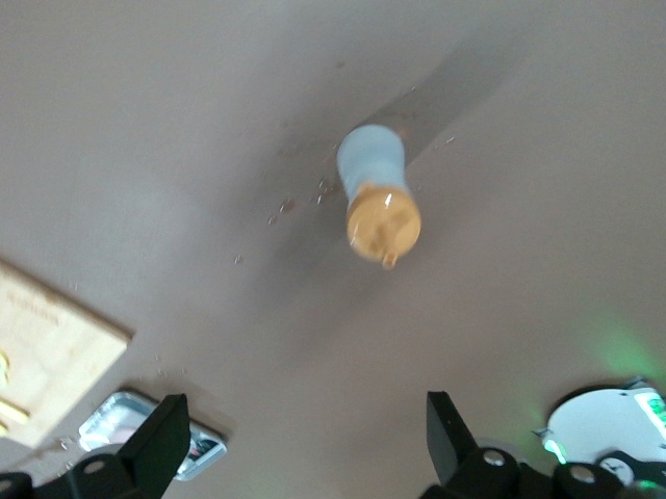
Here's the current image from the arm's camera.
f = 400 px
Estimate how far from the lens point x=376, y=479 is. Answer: Roughly 0.759 metres.
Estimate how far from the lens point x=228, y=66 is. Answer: Roughly 0.382 metres.
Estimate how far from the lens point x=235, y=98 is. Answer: Roughly 0.398 metres.
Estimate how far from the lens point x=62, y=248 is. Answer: Roughly 0.493 metres.
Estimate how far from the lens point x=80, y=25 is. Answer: Roughly 0.365 metres.
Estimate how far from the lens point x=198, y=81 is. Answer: Roughly 0.390 metres.
